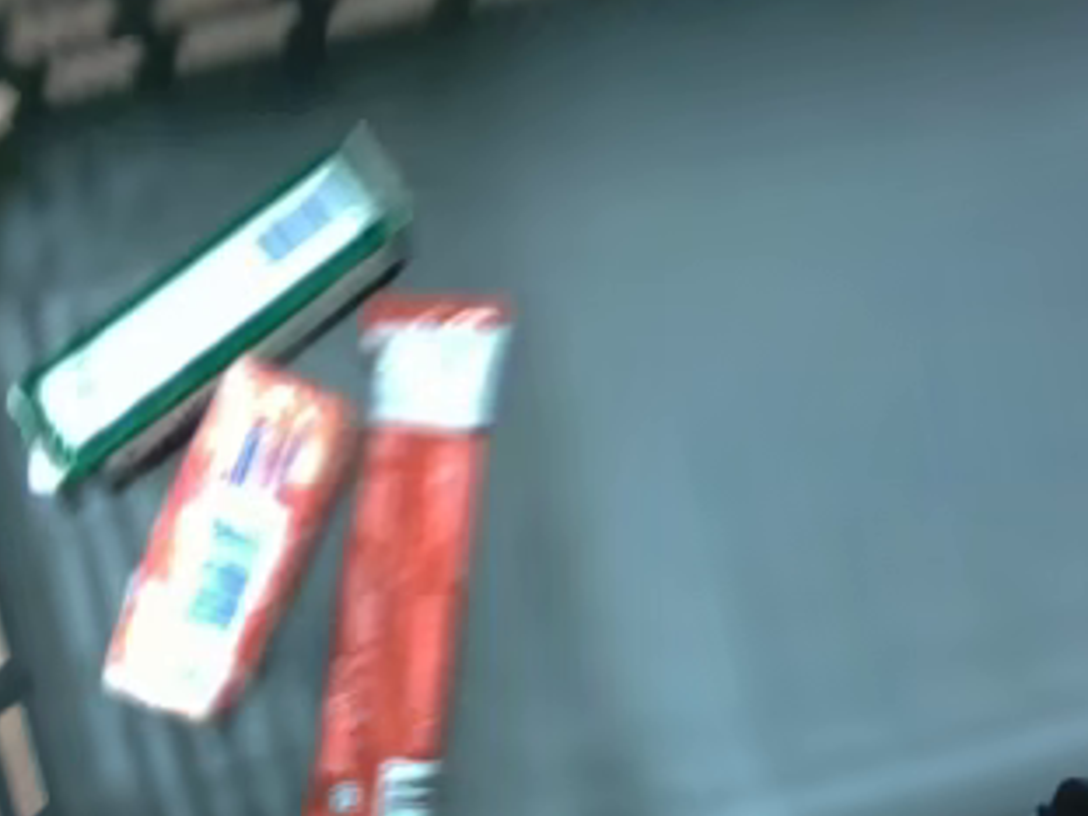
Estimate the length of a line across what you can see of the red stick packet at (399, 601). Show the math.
Physical size ≈ 2.9 cm
Endpoints: (343, 594), (461, 609)
Size in the image = √((461 - 343)² + (609 - 594)²) = 119 px
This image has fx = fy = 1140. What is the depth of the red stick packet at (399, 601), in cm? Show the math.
Depth = focal length × physical size / size in the image = 1140 × 2.9 / 119 = 27.8 cm
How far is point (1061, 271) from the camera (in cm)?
29.7
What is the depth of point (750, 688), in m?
0.293
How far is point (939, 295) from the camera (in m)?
0.295
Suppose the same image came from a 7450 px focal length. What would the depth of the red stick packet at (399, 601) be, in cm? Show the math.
Depth = focal length × physical size / size in the image = 7450 × 2.9 / 119 = 181.6 cm
